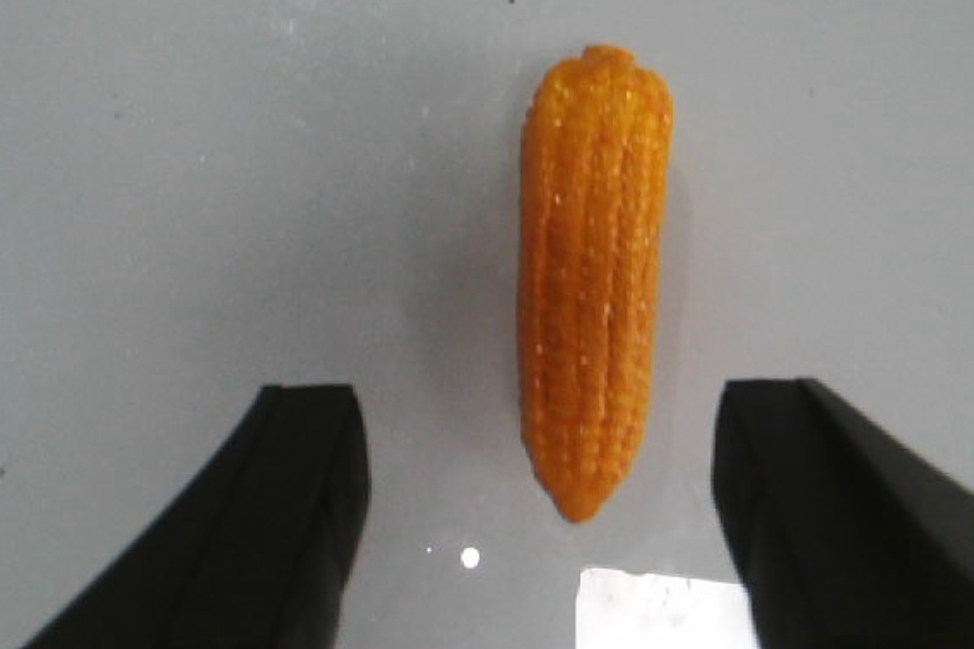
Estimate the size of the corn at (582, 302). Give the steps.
Actual size ≈ 14.0 cm
Edges: (566, 515), (603, 46)
Apparent size = √((603 - 566)² + (515 - 46)²) = 470 px
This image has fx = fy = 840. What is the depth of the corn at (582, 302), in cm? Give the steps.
Depth = focal length · actual size / apparent size = 840 · 14.0 / 470 = 25.0 cm
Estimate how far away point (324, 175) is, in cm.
28.5
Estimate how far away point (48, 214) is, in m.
0.282
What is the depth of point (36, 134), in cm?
28.7
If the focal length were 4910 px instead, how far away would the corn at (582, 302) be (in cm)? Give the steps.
Depth = focal length · actual size / apparent size = 4910 · 14.0 / 470 = 146.3 cm
